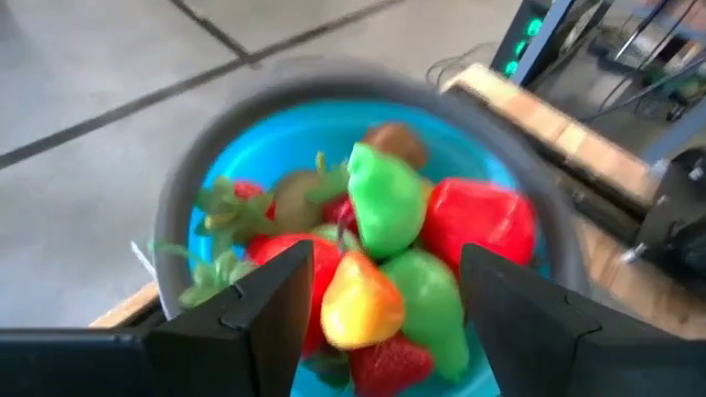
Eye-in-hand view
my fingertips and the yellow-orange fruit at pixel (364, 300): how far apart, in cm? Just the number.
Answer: 2.2
